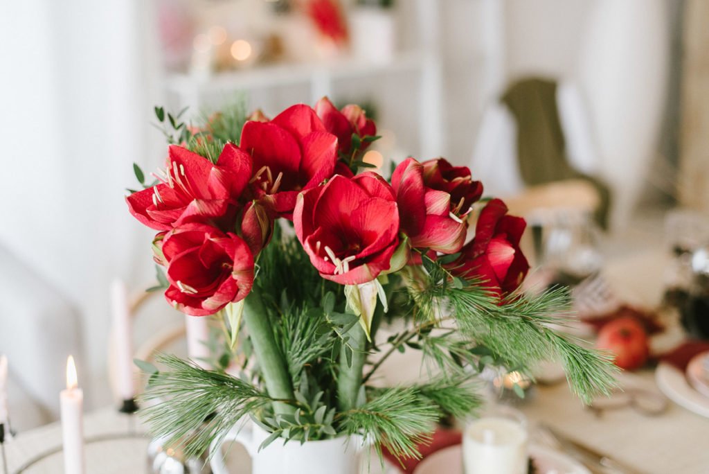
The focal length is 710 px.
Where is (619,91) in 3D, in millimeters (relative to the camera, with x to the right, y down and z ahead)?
(1414, -778, 3775)

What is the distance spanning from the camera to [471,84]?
4066mm

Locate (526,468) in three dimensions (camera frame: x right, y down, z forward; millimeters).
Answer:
(214, 289, 881)

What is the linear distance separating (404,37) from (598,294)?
8.76ft

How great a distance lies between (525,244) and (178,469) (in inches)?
76.0

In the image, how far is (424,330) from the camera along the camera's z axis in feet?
2.32

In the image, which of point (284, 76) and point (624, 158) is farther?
point (624, 158)

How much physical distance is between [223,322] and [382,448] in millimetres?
355

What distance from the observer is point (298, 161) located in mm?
646

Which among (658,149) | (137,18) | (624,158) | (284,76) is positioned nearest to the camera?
(137,18)

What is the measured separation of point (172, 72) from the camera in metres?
3.02

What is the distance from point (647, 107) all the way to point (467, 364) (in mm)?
3561

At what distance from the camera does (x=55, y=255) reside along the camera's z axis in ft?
8.44

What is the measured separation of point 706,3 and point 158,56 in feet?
9.83

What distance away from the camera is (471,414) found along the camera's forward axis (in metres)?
0.76

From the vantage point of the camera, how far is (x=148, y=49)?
8.54ft

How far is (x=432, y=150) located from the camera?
3.72 meters

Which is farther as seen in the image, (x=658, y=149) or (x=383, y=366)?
(x=658, y=149)

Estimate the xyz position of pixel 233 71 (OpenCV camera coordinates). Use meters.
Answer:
(-0.51, -0.71, 3.01)

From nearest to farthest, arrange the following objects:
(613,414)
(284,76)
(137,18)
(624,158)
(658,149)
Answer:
1. (613,414)
2. (137,18)
3. (284,76)
4. (624,158)
5. (658,149)

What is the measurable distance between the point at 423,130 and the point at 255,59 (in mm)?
1068

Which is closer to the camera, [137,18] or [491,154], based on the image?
[137,18]

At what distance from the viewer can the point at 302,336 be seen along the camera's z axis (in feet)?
2.24
